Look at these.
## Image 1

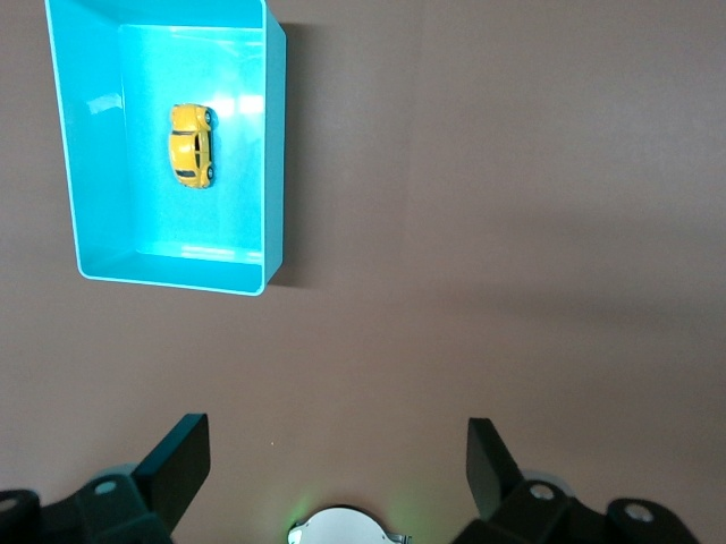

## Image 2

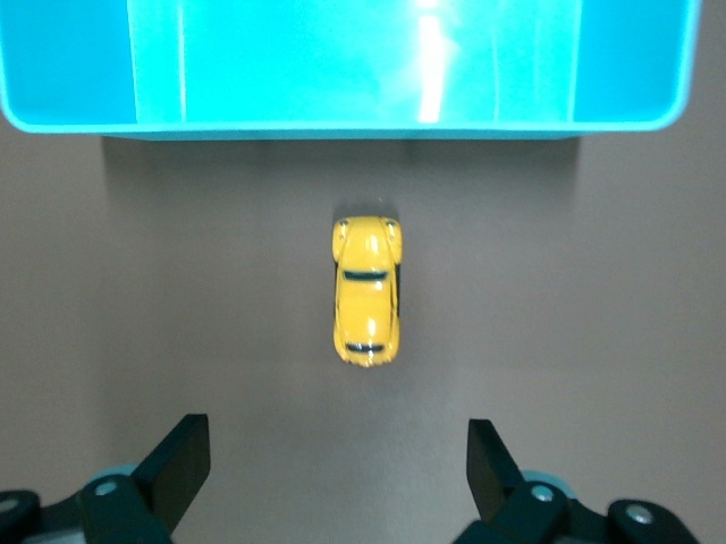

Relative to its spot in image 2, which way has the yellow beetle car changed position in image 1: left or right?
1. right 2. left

2

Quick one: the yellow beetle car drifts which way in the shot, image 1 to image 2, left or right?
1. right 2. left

1

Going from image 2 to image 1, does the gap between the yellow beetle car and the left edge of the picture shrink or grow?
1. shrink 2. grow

1

